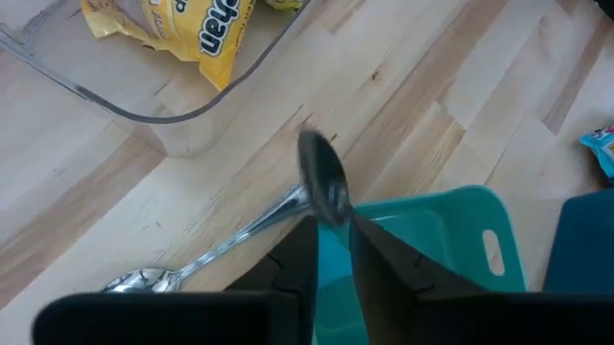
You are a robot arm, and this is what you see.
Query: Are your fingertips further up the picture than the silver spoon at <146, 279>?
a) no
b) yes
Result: b
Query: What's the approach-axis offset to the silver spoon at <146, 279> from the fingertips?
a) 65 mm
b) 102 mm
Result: a
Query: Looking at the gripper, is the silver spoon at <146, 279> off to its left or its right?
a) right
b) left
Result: b
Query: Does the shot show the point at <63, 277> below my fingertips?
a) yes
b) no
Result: a
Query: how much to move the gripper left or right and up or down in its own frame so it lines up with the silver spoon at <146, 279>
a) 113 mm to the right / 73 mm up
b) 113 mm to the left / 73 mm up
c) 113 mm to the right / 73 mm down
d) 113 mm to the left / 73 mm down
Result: d
